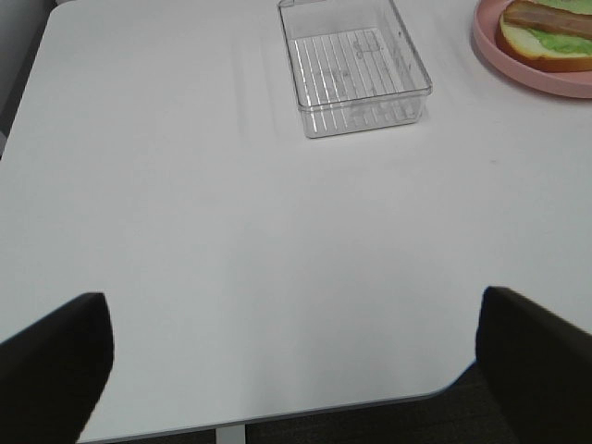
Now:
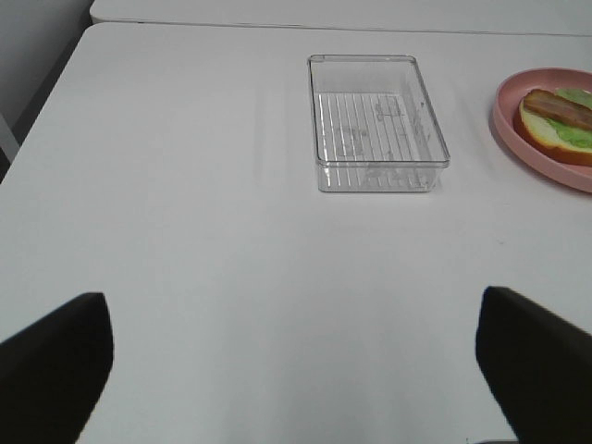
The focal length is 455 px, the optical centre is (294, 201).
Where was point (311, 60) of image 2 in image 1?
[280, 6]
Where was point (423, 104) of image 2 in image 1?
[400, 33]
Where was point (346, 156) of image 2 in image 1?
[329, 99]
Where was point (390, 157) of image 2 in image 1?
[374, 93]
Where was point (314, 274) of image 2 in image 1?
[312, 219]
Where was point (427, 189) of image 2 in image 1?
[414, 119]
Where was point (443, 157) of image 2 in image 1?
[425, 84]
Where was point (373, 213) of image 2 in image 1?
[363, 151]
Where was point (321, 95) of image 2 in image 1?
[297, 41]
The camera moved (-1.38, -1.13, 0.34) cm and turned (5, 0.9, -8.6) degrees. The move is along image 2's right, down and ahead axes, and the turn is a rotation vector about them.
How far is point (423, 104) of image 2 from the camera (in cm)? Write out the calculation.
In image 1: (400, 33)
Lens distortion: small
Without the rotation = (400, 33) rotated by (-5, -0.9, 8.6) degrees = (410, 94)
Shift in x = 410 - 423 = -13 px
Pixels from centre = 410 - 294 = 116 px
Depth = (focal length * move right - pixels from centre * move ahead) / shift = (455 * (-1.38) - 116 * 0.34) / (-13) = (-627.9 - 39.44) / (-13) = -667.34 / (-13) = 51.3 cm
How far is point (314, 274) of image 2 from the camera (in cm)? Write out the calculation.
In image 1: (312, 219)
Lens distortion: small
Without the rotation = (312, 219) rotated by (-5, -0.9, 8.6) degrees = (299, 261)
Shift in x = 299 - 314 = -15 px
Pixels from centre = 299 - 294 = 5 px
Depth = (focal length * move right - pixels from centre * move ahead) / shift = (455 * (-1.38) - 5 * 0.34) / (-15) = (-627.9 - 1.7) / (-15) = -629.6 / (-15) = 42.0 cm
